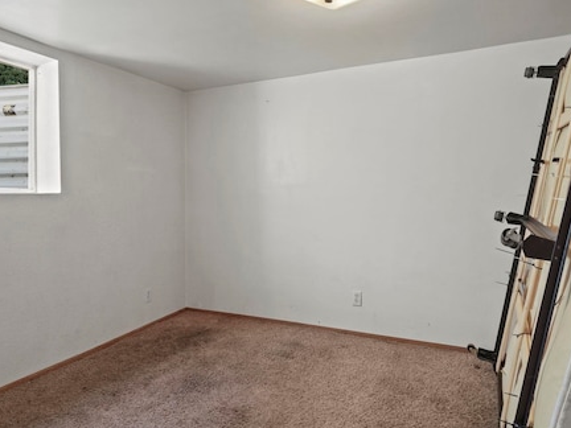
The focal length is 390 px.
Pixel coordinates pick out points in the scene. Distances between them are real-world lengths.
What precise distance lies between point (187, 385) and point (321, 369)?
0.91 metres

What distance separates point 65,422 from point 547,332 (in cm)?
234

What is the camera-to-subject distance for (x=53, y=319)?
2781mm

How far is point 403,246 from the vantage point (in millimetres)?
3224

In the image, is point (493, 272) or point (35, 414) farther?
point (493, 272)

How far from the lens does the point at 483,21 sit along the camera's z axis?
7.72 feet

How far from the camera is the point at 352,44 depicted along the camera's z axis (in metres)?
2.71

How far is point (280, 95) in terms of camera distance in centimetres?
358

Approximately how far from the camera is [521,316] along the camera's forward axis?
1934 millimetres

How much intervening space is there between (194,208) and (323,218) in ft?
4.56

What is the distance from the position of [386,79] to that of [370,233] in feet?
4.13

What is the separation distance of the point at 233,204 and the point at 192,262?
31.0 inches

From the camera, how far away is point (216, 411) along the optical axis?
2296 millimetres

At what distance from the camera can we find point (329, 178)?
345 centimetres

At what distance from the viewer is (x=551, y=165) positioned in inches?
80.7

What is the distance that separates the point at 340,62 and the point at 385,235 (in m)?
1.46

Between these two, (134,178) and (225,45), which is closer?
(225,45)

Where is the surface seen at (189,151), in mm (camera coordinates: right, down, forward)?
(-999, -658, 4023)

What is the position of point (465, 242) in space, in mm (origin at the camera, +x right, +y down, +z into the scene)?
(1342, 203, 3023)

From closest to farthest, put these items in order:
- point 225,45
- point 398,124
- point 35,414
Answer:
1. point 35,414
2. point 225,45
3. point 398,124

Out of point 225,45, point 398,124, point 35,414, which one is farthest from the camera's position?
point 398,124

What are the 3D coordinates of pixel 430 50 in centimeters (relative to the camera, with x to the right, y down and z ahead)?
(107, -121, 288)

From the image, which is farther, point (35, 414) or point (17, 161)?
point (17, 161)
